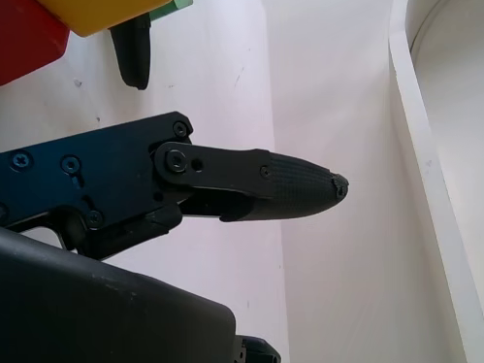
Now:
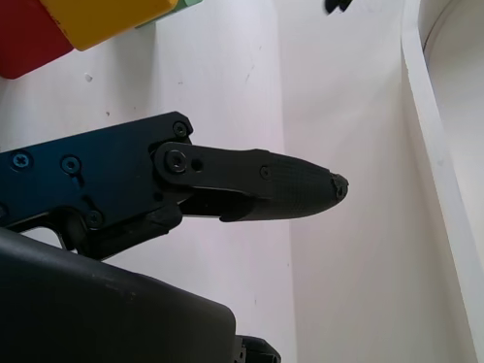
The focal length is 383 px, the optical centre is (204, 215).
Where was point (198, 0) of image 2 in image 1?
[188, 3]
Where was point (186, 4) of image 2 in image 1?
[177, 7]
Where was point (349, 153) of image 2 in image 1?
[339, 154]
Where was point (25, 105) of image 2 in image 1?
[12, 112]
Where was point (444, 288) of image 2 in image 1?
[433, 288]
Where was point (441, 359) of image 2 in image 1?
[431, 358]
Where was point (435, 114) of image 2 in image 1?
[424, 115]
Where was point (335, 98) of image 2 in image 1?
[324, 99]
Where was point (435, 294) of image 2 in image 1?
[425, 294]
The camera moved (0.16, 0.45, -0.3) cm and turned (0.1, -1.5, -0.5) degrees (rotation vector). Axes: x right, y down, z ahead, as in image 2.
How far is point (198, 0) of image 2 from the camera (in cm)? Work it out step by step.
Same point in image 1: (188, 3)
Lens distortion: small
Without the rotation = (188, 3) rotated by (-0.1, 1.5, 0.5) degrees = (200, 4)
Disparity in y = 4 - 0 = 4 px, too small to triangulate
Estimated depth: about 28.6 cm
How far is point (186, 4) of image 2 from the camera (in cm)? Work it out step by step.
Same point in image 1: (177, 7)
Lens distortion: small
Without the rotation = (177, 7) rotated by (-0.1, 1.5, 0.5) degrees = (189, 8)
Disparity in y = 8 - 4 = 4 px, too small to triangulate
Estimated depth: about 27.2 cm
